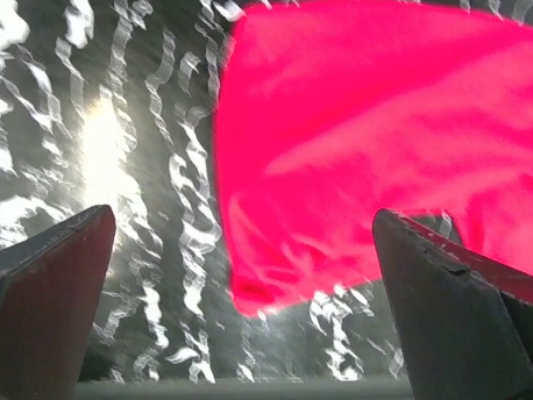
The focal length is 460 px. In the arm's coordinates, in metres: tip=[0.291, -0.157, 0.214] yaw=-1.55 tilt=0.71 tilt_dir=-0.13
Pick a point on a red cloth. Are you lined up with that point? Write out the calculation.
Red cloth: pixel (366, 106)
Spot straight below the gripper: (211, 145)
Gap right in the picture ≈ 0.112 m
Gap up in the picture ≈ 0.032 m
Picture right, in the arm's axes = (cos(yaw), sin(yaw)) = (cos(-1.55), sin(-1.55)) = (0.021, -1.000)
Picture up, in the arm's axes = (-sin(yaw), cos(yaw)) = (1.000, 0.021)
Move = gap right × picture right + gap up × picture up = 0.112 × (0.021, -1.000) + 0.032 × (1.000, 0.021) = (0.034, -0.111) m
Goal = tip + move = (0.291, -0.157) + (0.034, -0.111) = (0.325, -0.268) m
Length of the move = √(0.034² + (-0.111)²) = 0.116 m
Lined up (within 0.02 m)? 0.116 ≥ 0.02, so no
